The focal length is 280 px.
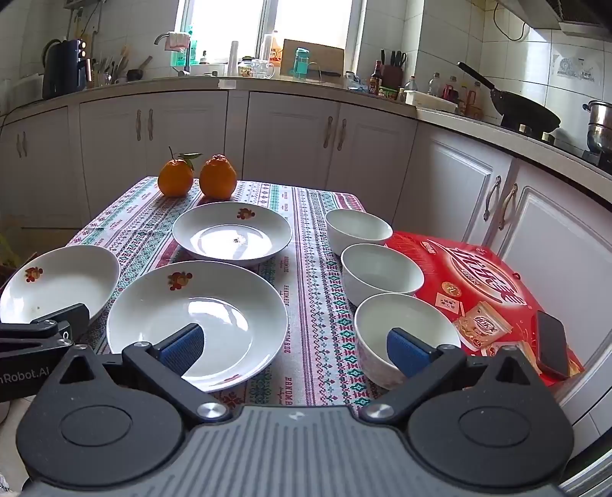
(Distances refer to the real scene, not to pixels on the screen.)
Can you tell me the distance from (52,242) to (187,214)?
4.924 feet

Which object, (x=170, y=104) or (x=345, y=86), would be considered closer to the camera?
(x=170, y=104)

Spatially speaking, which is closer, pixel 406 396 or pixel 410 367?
pixel 406 396

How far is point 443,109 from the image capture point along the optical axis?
3.492 feet

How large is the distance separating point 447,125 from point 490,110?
2.198 ft

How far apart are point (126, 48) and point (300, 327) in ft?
5.976

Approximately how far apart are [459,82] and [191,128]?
1.407 m

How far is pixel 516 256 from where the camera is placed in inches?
23.82

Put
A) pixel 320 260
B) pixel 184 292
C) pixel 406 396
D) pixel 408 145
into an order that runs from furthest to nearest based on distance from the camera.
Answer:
pixel 408 145
pixel 320 260
pixel 184 292
pixel 406 396

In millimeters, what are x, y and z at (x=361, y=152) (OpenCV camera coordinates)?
(290, -489, 1183)

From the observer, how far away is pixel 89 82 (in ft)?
2.983

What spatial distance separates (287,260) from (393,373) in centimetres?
24.8

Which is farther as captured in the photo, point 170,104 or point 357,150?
point 357,150

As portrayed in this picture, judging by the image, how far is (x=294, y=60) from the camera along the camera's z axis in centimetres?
126.0

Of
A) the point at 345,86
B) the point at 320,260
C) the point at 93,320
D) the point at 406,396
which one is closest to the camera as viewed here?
the point at 406,396

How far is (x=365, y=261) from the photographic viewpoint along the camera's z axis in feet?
1.260

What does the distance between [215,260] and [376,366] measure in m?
0.227

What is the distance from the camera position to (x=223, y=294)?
0.323 m

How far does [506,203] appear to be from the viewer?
2.065 ft

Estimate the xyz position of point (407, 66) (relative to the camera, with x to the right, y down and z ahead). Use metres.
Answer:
(0.618, -1.096, 1.227)

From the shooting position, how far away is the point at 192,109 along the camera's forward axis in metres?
1.010

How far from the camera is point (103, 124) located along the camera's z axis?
966 millimetres

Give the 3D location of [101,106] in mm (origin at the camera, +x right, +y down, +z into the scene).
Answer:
(-875, -702, 914)
